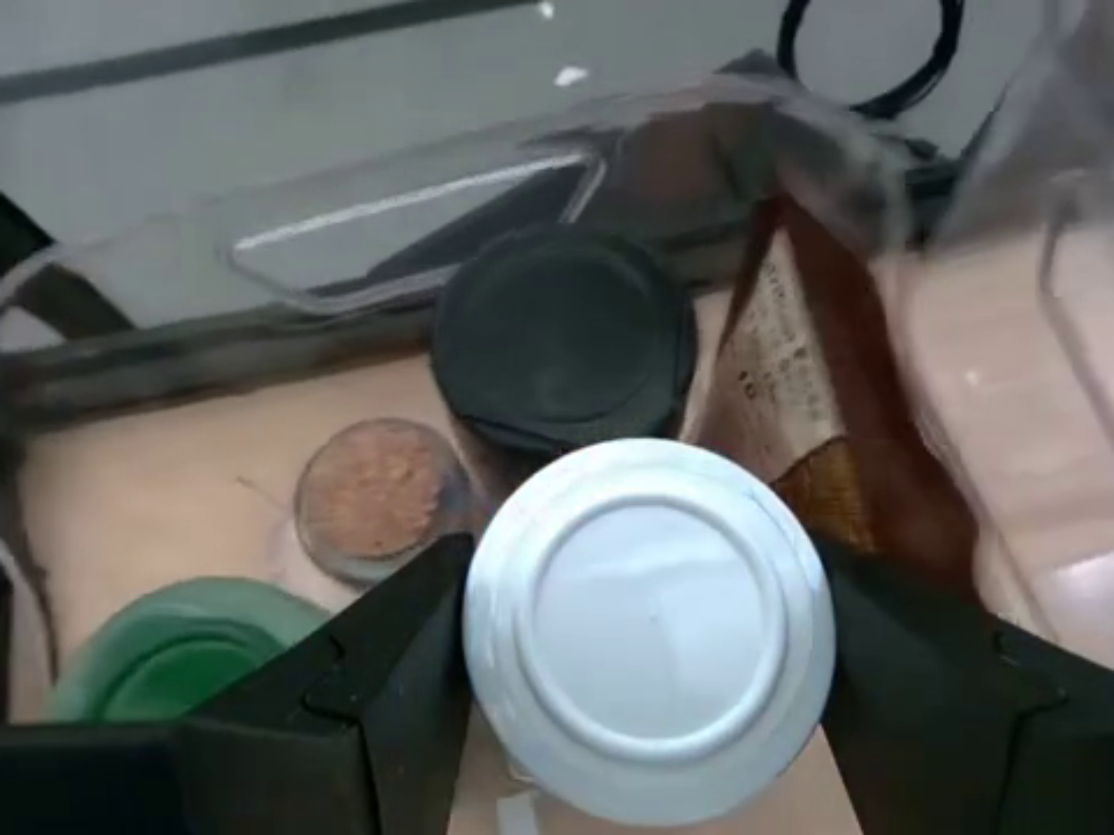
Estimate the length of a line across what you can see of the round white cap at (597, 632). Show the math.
True size ≈ 4.3 cm
Edge pixels: (463, 632), (836, 632)
Apparent size = 836 - 463 = 373 px
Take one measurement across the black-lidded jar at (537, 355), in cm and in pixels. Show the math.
True size ≈ 4.1 cm
Edge pixels: (439, 393), (691, 297)
Apparent size = √((691 - 439)² + (393 - 297)²) = 270 px
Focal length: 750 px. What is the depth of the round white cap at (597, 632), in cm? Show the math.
Depth = focal length × true size / apparent size = 750 × 4.3 / 373 = 8.6 cm
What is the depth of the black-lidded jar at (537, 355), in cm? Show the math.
Depth = focal length × true size / apparent size = 750 × 4.1 / 270 = 11.4 cm
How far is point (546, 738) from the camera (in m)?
0.08
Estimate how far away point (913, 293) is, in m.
0.23
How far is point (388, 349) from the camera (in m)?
0.24
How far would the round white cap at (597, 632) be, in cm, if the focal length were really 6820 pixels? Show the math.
Depth = focal length × true size / apparent size = 6820 × 4.3 / 373 = 78.6 cm
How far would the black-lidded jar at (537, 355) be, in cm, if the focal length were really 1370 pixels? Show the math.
Depth = focal length × true size / apparent size = 1370 × 4.1 / 270 = 20.8 cm
